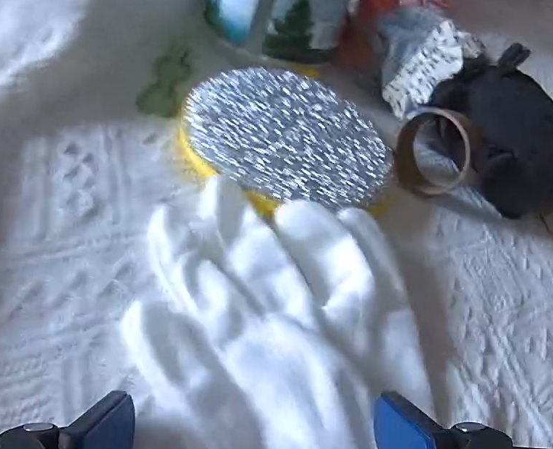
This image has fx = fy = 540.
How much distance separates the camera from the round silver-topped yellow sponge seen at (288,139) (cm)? 25.2
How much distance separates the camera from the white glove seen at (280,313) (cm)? 18.3
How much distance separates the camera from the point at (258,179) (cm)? 22.9
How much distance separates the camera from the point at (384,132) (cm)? 31.2
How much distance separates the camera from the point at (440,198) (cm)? 28.5
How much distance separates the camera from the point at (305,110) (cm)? 27.3
